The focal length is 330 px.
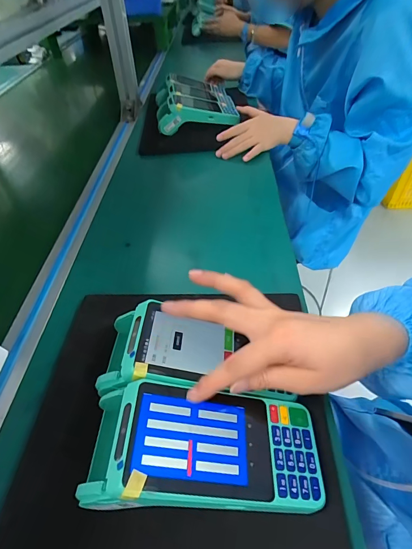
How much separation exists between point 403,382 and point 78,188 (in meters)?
1.47

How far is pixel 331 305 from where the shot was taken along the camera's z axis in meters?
1.59

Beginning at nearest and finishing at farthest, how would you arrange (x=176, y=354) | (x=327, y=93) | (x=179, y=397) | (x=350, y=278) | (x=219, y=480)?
(x=219, y=480)
(x=179, y=397)
(x=176, y=354)
(x=327, y=93)
(x=350, y=278)

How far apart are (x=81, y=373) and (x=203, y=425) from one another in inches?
5.75

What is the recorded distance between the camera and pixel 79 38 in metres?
1.33

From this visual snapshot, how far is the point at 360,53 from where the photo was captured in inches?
20.10

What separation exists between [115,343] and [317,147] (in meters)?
0.51

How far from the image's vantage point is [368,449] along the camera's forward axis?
43.6cm

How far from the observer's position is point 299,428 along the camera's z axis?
0.25m

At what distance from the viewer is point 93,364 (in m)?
0.33

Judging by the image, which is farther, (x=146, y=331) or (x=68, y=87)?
(x=68, y=87)

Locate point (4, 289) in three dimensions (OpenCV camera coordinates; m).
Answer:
(-0.664, 0.049, 1.071)

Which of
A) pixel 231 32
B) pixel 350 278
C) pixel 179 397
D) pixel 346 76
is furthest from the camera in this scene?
pixel 350 278

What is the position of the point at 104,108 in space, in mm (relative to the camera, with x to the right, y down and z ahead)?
(-429, -703, 1382)

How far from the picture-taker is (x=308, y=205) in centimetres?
76.4

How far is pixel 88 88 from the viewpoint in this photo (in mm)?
1287

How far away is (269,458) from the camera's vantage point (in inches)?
9.17

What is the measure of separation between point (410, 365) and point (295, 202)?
0.58 meters

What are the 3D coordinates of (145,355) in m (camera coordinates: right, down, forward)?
(-0.049, 0.065, 0.264)

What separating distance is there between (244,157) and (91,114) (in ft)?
3.38

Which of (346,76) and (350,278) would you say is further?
(350,278)

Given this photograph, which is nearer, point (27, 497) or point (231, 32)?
point (27, 497)

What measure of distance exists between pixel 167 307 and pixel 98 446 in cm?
11.7
